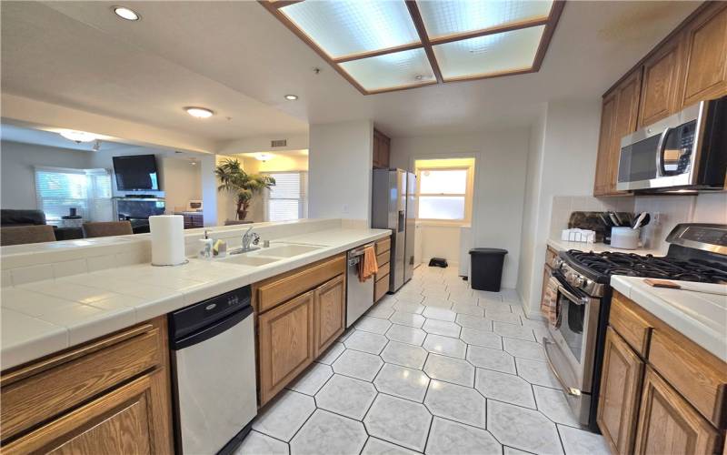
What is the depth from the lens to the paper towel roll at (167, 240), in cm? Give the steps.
Edges: (167, 215), (167, 265)
Actual span across the line of sight ≈ 28.0 cm
Span in pixels = 265 - 215 = 50 px
Focal length ≈ 270 px
Depth = focal length · actual span / span in pixels = 270 · 28.0 / 50 = 151.2 cm
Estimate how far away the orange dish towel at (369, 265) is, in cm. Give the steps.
Edges: (370, 245), (366, 280)
Actual span across the line of sight ≈ 34.0 cm
Span in pixels = √((370 - 366)² + (280 - 245)²) = 35 px
Depth = focal length · actual span / span in pixels = 270 · 34.0 / 35 = 262.3 cm
